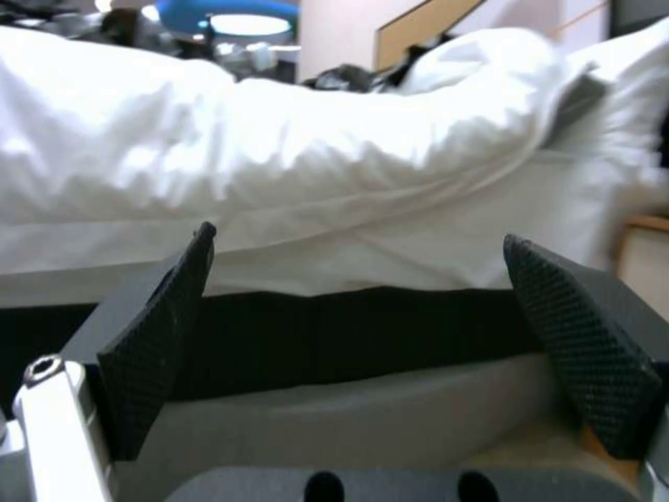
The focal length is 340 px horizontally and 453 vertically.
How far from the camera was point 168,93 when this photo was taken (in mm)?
392

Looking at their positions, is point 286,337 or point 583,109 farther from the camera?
point 583,109

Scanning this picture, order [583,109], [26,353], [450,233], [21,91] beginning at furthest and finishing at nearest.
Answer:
[583,109] > [450,233] > [26,353] > [21,91]

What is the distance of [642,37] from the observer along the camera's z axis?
0.756 meters

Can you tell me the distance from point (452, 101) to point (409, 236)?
0.590 feet

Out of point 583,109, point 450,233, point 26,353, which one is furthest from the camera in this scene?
point 583,109

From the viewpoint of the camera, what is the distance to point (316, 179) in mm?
437

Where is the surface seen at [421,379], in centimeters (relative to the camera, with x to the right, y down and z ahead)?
(16.5, 17.5, 62.8)

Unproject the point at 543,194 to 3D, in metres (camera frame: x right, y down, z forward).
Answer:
(0.398, -0.086, 0.632)

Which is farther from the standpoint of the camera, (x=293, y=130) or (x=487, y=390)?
(x=487, y=390)

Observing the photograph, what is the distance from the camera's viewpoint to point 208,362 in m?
0.496

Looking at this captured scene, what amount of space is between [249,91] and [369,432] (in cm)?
44.7

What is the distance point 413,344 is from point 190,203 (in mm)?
418

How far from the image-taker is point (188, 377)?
492 millimetres

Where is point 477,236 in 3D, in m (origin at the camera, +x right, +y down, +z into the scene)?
(0.253, -0.023, 0.590)

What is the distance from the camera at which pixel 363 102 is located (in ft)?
1.644

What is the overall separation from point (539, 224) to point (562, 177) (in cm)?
9.0

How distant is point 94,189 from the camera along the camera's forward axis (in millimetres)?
355

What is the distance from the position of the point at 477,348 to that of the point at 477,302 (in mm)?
79

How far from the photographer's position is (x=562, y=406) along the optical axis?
842 millimetres

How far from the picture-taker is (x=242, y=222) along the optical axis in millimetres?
420

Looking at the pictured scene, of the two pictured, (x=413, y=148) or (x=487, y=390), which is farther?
(x=487, y=390)

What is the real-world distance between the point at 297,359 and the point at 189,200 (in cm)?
25.3
